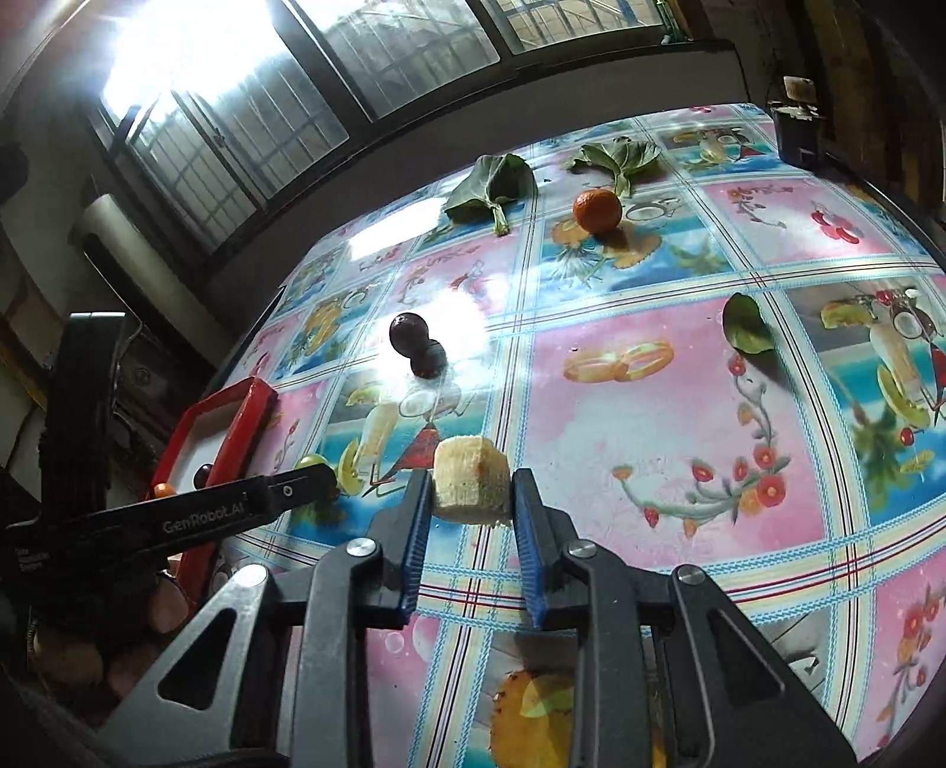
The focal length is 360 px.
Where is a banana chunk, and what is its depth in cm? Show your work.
Pixel: (471, 470)
Edges: (471, 436), (472, 524)
Size in pixels = sqrt((472 - 471)**2 + (524 - 436)**2) = 88 px
Physical size ~ 2.8 cm
Depth = focal length * physical size / size in pixels = 360 * 2.8 / 88 = 11.5 cm
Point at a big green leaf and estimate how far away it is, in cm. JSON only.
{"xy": [497, 179], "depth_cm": 34.5}
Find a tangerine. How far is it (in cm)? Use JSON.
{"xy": [596, 209], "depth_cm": 21.7}
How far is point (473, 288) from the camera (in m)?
0.260
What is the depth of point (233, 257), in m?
1.448
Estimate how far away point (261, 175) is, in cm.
133.8
